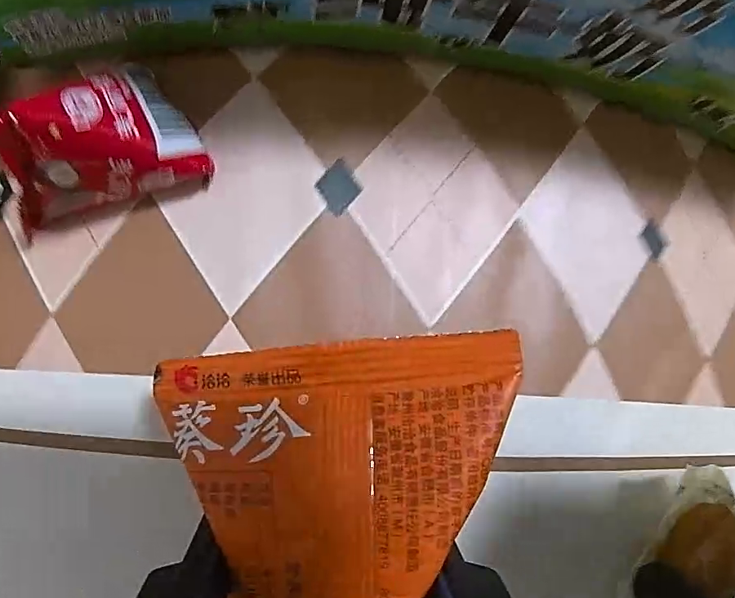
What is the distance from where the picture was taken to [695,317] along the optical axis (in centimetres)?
18.3

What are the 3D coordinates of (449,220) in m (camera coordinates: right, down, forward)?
(0.028, -0.027, 0.173)

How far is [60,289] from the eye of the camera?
0.496 feet

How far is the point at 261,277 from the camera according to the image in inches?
6.32

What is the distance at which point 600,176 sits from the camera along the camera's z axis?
186mm

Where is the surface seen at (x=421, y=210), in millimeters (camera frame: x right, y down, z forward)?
(19, -31, 172)

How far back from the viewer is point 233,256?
16.1cm

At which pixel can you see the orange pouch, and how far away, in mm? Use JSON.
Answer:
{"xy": [341, 490], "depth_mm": 82}

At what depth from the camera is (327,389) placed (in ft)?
0.274

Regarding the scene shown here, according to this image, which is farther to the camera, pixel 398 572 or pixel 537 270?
pixel 537 270

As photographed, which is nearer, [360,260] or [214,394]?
[214,394]

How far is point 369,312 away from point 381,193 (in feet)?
0.136

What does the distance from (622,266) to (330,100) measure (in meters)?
0.125

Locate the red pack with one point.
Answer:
(96, 151)

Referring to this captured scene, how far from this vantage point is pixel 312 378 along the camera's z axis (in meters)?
0.084

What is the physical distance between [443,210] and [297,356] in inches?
4.11

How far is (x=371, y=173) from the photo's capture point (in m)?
0.171
